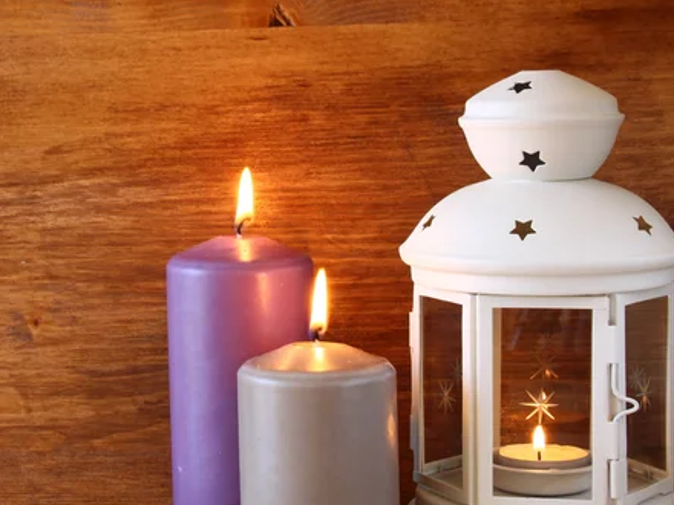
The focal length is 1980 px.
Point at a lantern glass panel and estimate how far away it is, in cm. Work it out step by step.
Location: (648, 389)
Edge pixels: (647, 484), (648, 299)
Span in the image = √((648 − 647)² + (484 − 299)²) = 185 px
Real span ≈ 7.9 cm
Depth = focal length × real span ÷ span in the image = 1980 × 7.9 ÷ 185 = 84.6 cm
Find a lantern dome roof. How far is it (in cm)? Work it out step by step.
Location: (541, 202)
Edge pixels: (443, 199), (670, 227)
Span in the image = √((670 − 443)² + (227 − 199)²) = 229 px
Real span ≈ 9.6 cm
Depth = focal length × real span ÷ span in the image = 1980 × 9.6 ÷ 229 = 83.0 cm
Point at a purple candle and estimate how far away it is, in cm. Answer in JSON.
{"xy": [212, 354], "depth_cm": 86.7}
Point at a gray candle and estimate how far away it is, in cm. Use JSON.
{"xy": [317, 464], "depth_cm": 81.3}
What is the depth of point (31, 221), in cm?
93.4
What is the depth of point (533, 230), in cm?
81.9
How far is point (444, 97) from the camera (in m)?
0.91
